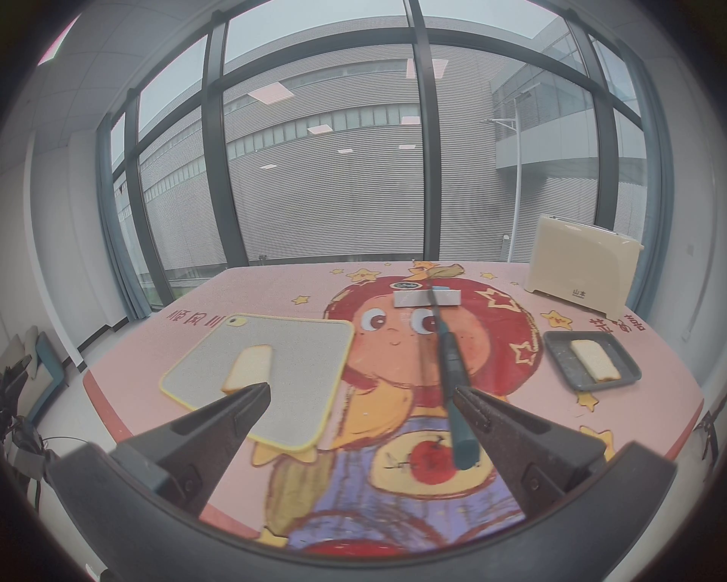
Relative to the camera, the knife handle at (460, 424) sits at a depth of 0.11 meters.
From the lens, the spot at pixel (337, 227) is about 1.33 meters away.
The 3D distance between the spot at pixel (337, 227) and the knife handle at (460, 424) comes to 1.35 meters.
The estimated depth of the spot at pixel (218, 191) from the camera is 1.17 meters.
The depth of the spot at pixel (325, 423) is 0.16 meters.
